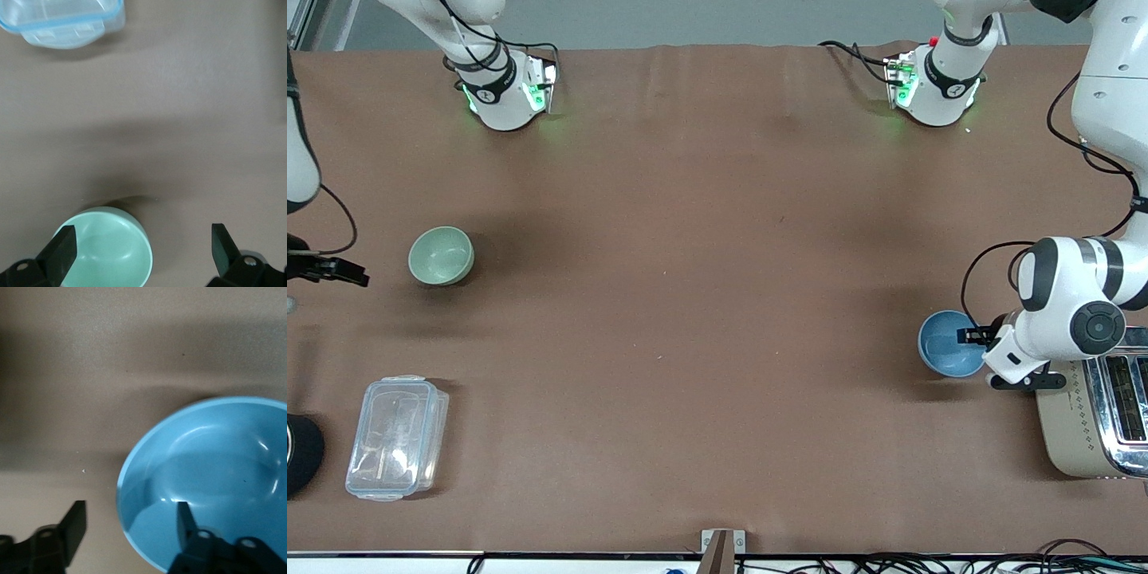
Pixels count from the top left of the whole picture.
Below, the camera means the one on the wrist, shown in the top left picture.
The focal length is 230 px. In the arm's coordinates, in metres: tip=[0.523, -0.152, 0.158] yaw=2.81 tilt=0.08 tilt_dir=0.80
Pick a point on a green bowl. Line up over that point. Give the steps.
Green bowl: at (107, 251)
Spot straight below the gripper: (153, 165)
Gap right in the picture ≈ -0.071 m
Gap up in the picture ≈ -0.128 m
Picture right, in the arm's axes = (cos(yaw), sin(yaw)) = (cos(2.81), sin(2.81)) = (-0.946, 0.326)
Picture up, in the arm's axes = (-sin(yaw), cos(yaw)) = (-0.326, -0.946)
Move = gap right × picture right + gap up × picture up = -0.071 × (-0.946, 0.326) + (-0.128) × (-0.326, -0.946) = (0.109, 0.098) m
Target = tip + move = (0.523, -0.152) + (0.109, 0.098) = (0.632, -0.054) m
Distance to move = √(0.109² + 0.098²) = 0.147 m
Lined up already (within 0.02 m)? 0.147 ≥ 0.02, so no
